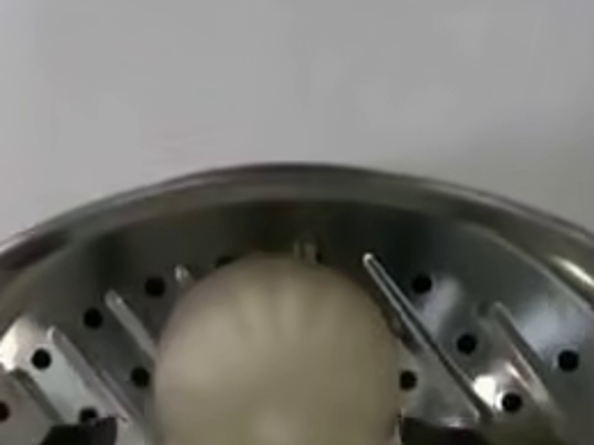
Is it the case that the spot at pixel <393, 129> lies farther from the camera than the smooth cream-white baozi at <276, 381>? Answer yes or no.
Yes
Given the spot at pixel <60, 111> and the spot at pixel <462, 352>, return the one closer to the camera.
Checking the spot at pixel <60, 111> against the spot at pixel <462, 352>, the one with less depth is the spot at pixel <462, 352>.
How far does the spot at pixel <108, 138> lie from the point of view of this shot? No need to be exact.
Seen from the camera, the spot at pixel <108, 138> lies at a depth of 39 cm.
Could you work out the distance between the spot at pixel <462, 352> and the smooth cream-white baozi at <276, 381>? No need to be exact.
The estimated distance from the smooth cream-white baozi at <276, 381> to the spot at pixel <462, 352> is 8 cm.
